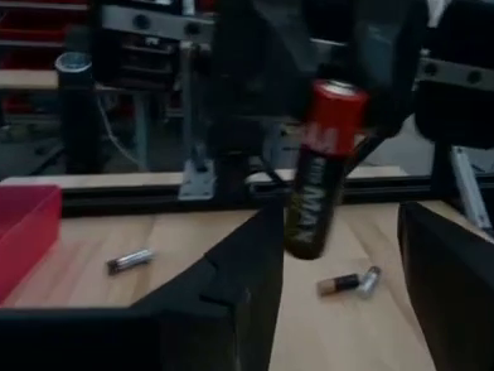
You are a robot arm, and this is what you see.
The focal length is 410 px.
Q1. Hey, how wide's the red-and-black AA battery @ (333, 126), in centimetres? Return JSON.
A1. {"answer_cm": 1.2}

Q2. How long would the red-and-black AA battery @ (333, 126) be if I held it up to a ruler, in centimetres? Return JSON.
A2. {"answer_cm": 4.7}

